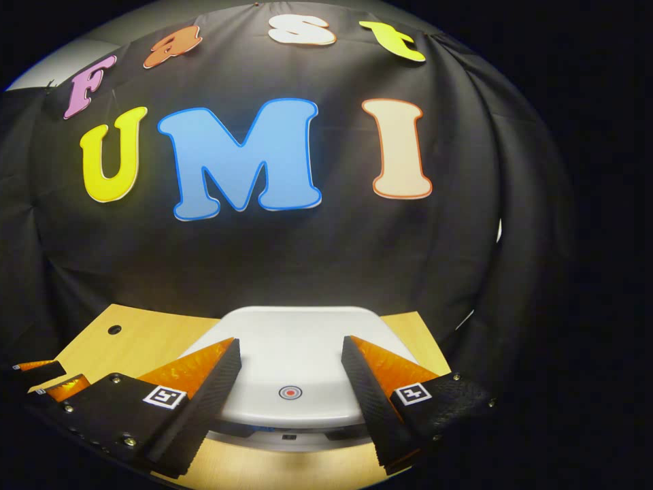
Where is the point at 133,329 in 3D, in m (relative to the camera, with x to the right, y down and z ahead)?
(-0.560, 0.288, 0.405)

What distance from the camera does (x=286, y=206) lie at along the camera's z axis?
46.4 centimetres

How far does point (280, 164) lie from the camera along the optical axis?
426 mm

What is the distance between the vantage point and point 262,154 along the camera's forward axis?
409mm

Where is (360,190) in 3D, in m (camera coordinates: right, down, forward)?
(0.082, -0.143, 0.494)

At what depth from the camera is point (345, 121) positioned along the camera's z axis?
427 mm

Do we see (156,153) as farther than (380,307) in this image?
No

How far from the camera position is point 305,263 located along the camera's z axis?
52.8cm

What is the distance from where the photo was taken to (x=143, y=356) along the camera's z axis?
32.8 centimetres

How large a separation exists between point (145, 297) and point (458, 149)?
3.500 feet

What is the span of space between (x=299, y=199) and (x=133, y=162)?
0.439 metres

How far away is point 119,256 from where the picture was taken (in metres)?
0.407

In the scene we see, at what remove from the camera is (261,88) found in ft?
1.155

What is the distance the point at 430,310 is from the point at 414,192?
1.495ft

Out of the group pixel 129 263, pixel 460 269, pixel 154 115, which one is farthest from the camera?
pixel 460 269

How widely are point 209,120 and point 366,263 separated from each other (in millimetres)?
552

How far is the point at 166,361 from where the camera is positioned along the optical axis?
34.6cm

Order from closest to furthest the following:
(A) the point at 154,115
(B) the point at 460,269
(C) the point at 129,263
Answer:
(A) the point at 154,115, (C) the point at 129,263, (B) the point at 460,269

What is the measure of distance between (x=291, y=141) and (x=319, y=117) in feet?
0.313

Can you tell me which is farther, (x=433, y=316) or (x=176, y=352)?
(x=433, y=316)

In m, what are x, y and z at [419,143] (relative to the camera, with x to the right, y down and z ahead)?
(0.254, -0.296, 0.477)

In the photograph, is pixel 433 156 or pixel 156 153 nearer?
pixel 156 153

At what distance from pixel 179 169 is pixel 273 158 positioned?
0.218 m
